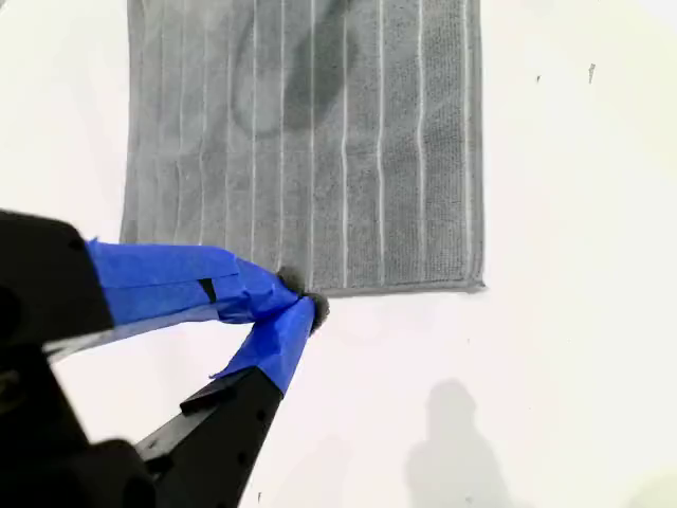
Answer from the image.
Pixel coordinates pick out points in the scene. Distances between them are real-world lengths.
how far apart the spot at pixel 249,184 and the spot at pixel 523,413 -> roughly 21.8 cm
State how much farther from the camera the spot at pixel 249,184 is than the spot at pixel 478,418. -> roughly 9.4 cm
Can you tell if the spot at pixel 523,413 is closer to the camera than the spot at pixel 285,17? -> yep
how far apart the spot at pixel 426,176 and the spot at pixel 364,350 -> roughly 10.3 cm
Which one is deeper in the image, the spot at pixel 426,176 or the spot at pixel 618,291? -> the spot at pixel 426,176
What depth would a depth sensor at the camera report for the spot at pixel 364,350? -> roughly 26.9 cm
Let me check the distance from the spot at pixel 478,418 to the spot at pixel 285,17. -> roughly 28.1 cm
